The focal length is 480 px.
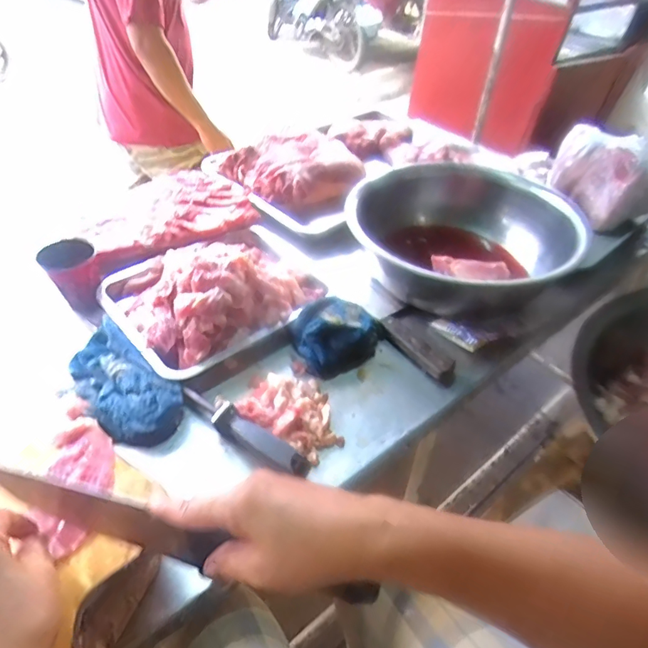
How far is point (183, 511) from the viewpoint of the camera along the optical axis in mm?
319

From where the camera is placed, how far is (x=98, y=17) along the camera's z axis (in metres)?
1.236

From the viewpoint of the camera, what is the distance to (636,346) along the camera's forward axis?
3.435 ft

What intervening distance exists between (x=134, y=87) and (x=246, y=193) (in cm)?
60.0

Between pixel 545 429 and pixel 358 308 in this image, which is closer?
pixel 358 308

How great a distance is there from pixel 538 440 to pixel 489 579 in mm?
1145

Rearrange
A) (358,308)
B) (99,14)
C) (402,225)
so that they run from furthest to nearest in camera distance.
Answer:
(99,14) → (402,225) → (358,308)

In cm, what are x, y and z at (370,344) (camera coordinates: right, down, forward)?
(6.9, 3.1, 70.7)

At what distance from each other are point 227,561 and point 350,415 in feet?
1.076

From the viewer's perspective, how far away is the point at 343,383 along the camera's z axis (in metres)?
0.658

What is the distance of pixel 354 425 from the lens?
0.611 meters

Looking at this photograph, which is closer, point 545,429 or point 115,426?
point 115,426

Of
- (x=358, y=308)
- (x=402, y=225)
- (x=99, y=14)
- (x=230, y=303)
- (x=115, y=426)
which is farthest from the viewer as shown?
(x=99, y=14)

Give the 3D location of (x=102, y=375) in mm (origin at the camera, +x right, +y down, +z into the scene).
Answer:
(-299, 69, 643)

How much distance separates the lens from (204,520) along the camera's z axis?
12.34 inches

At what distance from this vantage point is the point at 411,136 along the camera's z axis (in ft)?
4.415

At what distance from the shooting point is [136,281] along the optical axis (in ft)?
2.480

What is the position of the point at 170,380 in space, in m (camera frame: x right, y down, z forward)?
(-0.197, 0.073, 0.613)

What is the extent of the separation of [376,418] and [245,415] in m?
0.167

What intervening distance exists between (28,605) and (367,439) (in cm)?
38.7

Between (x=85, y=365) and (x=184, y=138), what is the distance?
930 mm

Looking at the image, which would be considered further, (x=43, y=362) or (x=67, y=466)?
(x=43, y=362)

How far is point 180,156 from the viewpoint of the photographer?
1440mm
